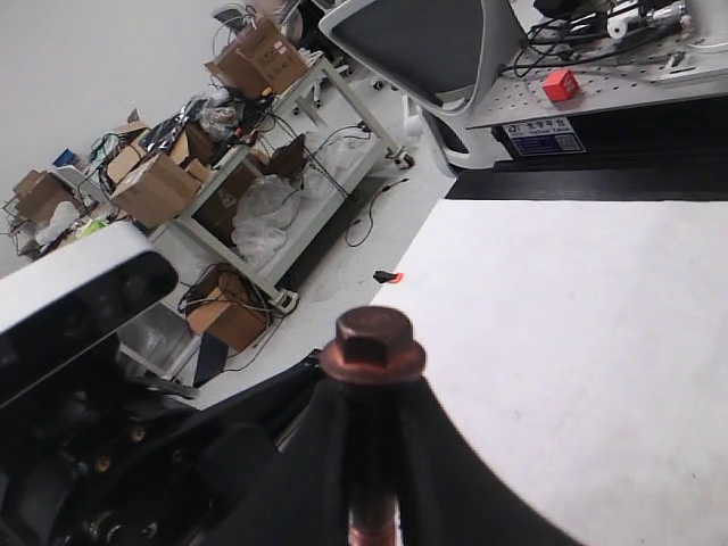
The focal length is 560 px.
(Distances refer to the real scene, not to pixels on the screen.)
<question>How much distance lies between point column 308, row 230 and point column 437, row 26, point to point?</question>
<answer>1.6 m</answer>
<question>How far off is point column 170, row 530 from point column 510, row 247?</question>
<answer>0.6 m</answer>
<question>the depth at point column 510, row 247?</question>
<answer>0.8 m</answer>
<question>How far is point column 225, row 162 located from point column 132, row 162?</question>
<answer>0.6 m</answer>
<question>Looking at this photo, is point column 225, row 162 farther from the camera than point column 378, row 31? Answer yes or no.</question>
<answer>Yes</answer>
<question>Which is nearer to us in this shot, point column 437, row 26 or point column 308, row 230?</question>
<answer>Point column 437, row 26</answer>
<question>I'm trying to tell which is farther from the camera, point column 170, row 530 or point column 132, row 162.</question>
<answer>Point column 132, row 162</answer>
